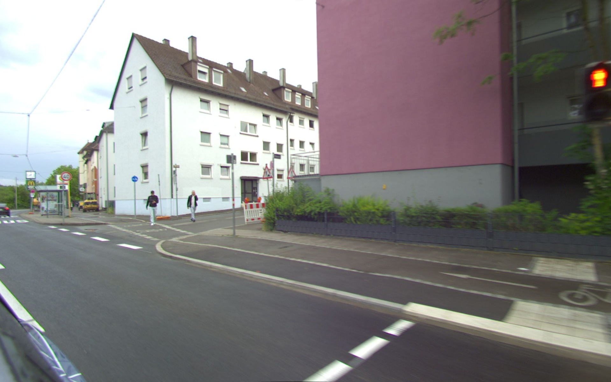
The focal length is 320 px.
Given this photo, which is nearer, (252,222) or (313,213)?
(313,213)

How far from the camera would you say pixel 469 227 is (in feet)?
26.5

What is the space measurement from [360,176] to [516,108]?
199 inches

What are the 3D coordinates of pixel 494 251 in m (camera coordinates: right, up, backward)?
(4.66, -1.43, -7.63)

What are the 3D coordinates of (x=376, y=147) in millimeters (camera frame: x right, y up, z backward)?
(2582, 1409, -10817)

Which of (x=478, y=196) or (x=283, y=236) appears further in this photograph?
(x=283, y=236)

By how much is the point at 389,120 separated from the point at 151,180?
67.9 feet

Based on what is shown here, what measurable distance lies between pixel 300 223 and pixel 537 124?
8050 millimetres

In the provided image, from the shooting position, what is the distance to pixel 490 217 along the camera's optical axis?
812 centimetres

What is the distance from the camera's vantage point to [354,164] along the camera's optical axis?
1136 centimetres

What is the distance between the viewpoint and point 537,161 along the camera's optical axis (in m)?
9.38

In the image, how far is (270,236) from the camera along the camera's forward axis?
10.7 metres

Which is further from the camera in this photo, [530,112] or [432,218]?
[530,112]

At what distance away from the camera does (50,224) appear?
20.0 m

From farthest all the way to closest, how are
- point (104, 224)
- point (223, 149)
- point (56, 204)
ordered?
point (56, 204) > point (223, 149) > point (104, 224)

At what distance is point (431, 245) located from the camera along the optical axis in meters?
8.55

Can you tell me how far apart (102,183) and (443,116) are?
148ft

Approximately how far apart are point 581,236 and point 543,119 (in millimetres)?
5184

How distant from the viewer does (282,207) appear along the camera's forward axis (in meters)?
12.6

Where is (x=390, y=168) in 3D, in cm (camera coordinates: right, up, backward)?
(295, 69, -1046)

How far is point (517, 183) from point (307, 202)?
6610mm

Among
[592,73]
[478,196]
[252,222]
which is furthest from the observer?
[252,222]

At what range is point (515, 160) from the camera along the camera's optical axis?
9.64m
